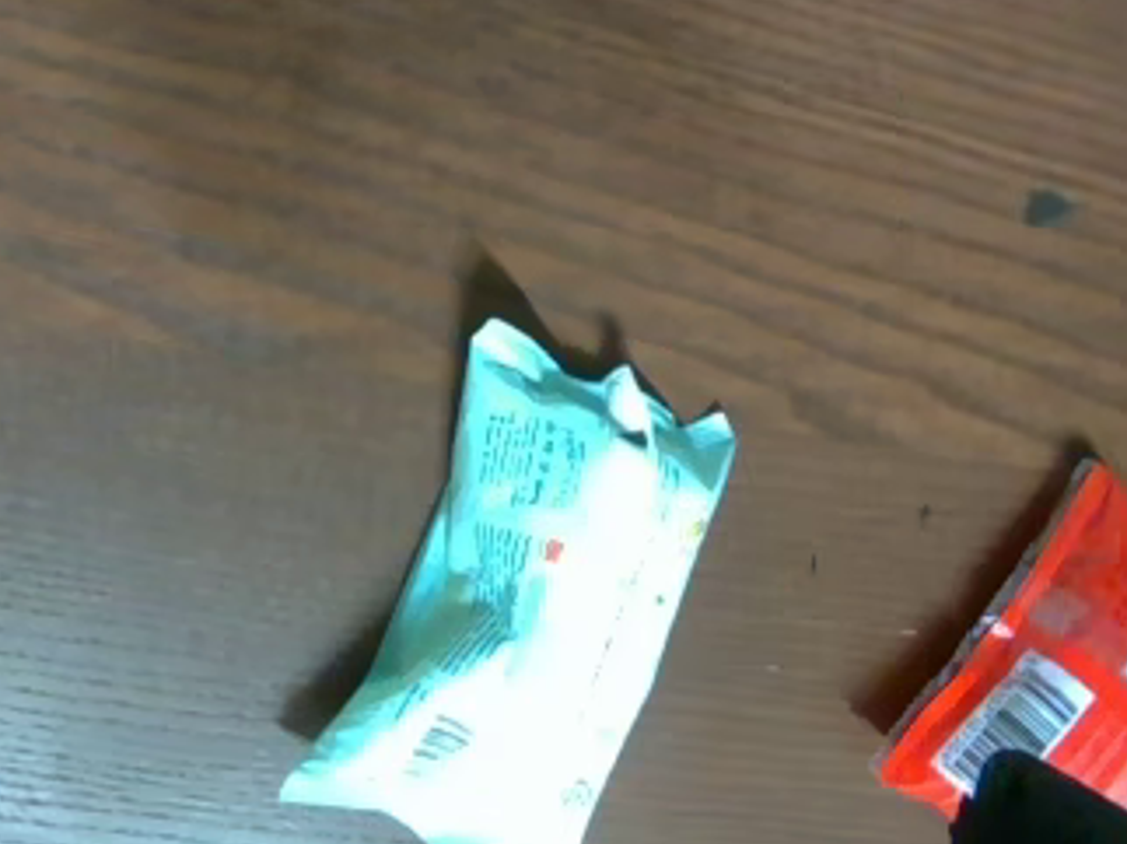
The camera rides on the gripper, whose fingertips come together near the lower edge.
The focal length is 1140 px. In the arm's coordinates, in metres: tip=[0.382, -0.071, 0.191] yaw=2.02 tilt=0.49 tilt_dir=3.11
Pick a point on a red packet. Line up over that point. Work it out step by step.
Red packet: at (1097, 677)
Going straight down, the gripper lands at: (261, 523)
Gap right in the picture: about 0.224 m
Gap up in the picture: about -0.041 m
Picture right, in the arm's axes = (cos(yaw), sin(yaw)) = (cos(2.02), sin(2.02)) = (-0.434, 0.901)
Picture up, in the arm's axes = (-sin(yaw), cos(yaw)) = (-0.901, -0.434)
Move = gap right * picture right + gap up * picture up = 0.224 * (-0.434, 0.901) + (-0.041) * (-0.901, -0.434) = (-0.060, 0.220) m
Goal = tip + move = (0.382, -0.071) + (-0.060, 0.220) = (0.322, 0.149) m
Distance to move = sqrt((-0.060)^2 + 0.220^2) = 0.228 m
Lined up before the move (within 0.02 m)? 0.228 >= 0.02, so no
